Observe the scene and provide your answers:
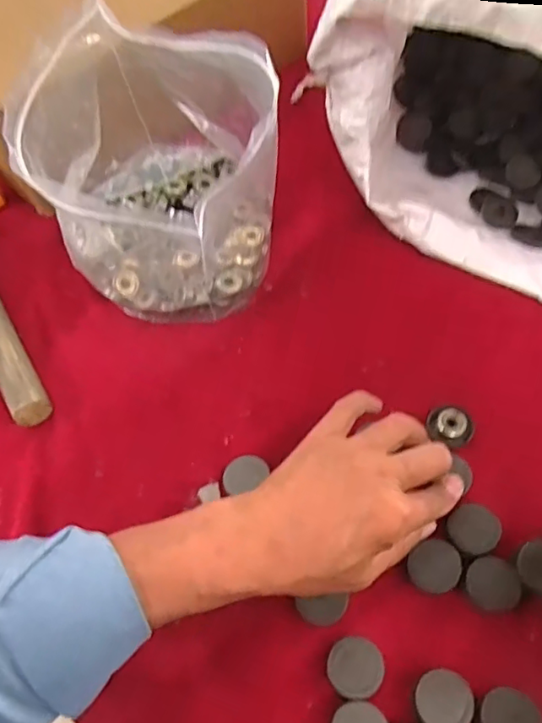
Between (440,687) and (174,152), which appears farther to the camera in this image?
(174,152)

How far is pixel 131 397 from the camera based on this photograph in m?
0.45

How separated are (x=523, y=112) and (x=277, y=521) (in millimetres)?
471

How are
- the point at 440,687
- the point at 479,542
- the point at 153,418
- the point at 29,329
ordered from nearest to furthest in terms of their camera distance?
the point at 440,687 → the point at 479,542 → the point at 153,418 → the point at 29,329

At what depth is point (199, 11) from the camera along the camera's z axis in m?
0.52

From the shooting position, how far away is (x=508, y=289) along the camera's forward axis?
0.48 metres

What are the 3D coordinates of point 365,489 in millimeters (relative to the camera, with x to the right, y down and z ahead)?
(53, 71, 319)

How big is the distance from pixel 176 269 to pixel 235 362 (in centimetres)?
9.3

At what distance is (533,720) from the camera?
310 millimetres

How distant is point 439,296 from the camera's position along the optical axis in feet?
1.60

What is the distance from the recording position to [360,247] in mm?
518

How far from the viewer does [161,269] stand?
18.64 inches

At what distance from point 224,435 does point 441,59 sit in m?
0.45

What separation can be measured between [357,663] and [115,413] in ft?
0.79

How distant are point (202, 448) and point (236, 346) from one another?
0.09 m

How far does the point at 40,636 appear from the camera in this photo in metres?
0.28

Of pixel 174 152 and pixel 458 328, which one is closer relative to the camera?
pixel 458 328

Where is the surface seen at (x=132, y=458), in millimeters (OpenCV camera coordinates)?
(-103, 72, 427)

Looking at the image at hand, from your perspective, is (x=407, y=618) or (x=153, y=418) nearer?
(x=407, y=618)

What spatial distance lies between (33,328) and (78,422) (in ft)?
0.34

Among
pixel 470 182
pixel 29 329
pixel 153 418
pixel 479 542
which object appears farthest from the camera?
pixel 470 182

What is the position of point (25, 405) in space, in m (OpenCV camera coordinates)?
(-0.182, 0.033, 0.430)

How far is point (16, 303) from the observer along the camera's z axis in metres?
0.51
